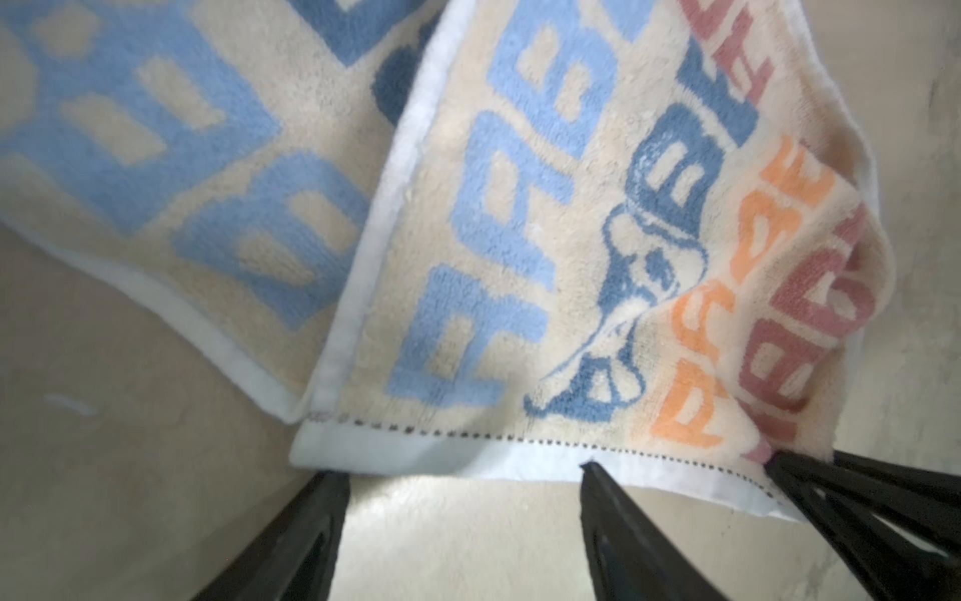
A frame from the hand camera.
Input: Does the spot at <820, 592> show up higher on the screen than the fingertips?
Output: No.
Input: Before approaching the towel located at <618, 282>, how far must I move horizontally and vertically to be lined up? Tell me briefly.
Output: About 5.7 centimetres to the right and 3.6 centimetres up.
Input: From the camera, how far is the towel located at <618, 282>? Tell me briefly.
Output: 12.2 centimetres.
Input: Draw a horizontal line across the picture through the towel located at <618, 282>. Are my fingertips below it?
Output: Yes.
